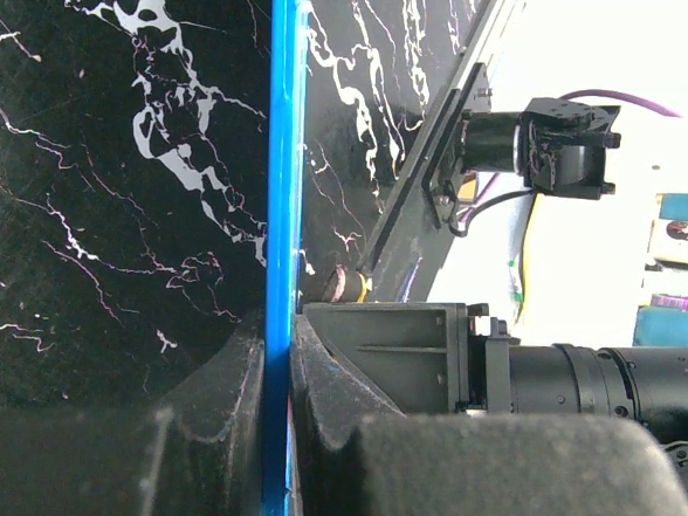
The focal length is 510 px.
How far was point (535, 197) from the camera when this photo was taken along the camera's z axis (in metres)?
0.909

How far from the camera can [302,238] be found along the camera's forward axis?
33.2 cm

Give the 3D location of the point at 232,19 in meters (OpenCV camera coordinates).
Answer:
(-0.057, -0.121, 0.252)

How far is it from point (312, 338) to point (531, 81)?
0.796 m

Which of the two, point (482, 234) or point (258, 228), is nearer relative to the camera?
point (258, 228)

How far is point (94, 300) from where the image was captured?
201 millimetres

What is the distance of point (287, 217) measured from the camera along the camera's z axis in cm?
11.3

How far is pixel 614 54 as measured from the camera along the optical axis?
73.8cm

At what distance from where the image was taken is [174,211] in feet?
0.768

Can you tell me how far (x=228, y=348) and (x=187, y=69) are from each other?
0.170 meters

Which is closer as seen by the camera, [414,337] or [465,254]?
[414,337]

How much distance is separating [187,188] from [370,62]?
20.4 centimetres

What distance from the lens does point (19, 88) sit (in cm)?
16.5

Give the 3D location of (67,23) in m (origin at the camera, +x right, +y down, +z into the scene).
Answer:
(-0.103, -0.087, 0.177)

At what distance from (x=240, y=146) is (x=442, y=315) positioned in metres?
0.139

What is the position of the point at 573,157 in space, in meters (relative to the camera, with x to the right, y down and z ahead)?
(0.203, -0.090, 0.477)

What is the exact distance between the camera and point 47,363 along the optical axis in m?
0.186

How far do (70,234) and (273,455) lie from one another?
0.443 ft

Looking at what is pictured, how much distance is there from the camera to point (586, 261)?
119.3 cm

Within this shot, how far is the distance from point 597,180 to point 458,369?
305mm

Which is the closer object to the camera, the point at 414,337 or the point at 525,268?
the point at 414,337

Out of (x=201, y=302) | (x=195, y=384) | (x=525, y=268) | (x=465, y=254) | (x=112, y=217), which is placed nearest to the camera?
(x=195, y=384)

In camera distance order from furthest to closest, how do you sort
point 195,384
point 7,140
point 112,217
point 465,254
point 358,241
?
point 465,254
point 358,241
point 112,217
point 7,140
point 195,384
